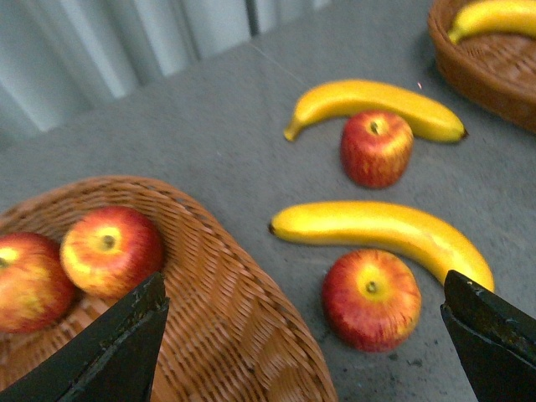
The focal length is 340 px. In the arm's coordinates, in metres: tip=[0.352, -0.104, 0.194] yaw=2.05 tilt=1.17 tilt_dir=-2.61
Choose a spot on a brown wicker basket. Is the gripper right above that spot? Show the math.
Brown wicker basket: at (235, 336)
Where the gripper would land: (304, 360)
Offset right in the image ≈ -0.052 m
Offset up in the image ≈ 0.028 m
Image right, in the arm's axes = (cos(yaw), sin(yaw)) = (cos(2.05), sin(2.05)) = (-0.461, 0.887)
Image up, in the arm's axes = (-sin(yaw), cos(yaw)) = (-0.887, -0.461)
Move = offset right × image right + offset up × image up = -0.052 × (-0.461, 0.887) + 0.028 × (-0.887, -0.461) = (-0.001, -0.059) m
Target = tip + move = (0.352, -0.104) + (-0.001, -0.059) = (0.351, -0.163) m
Distance to move = √((-0.001)² + (-0.059)²) = 0.059 m
Lined up (within 0.02 m)? 0.059 ≥ 0.02, so no
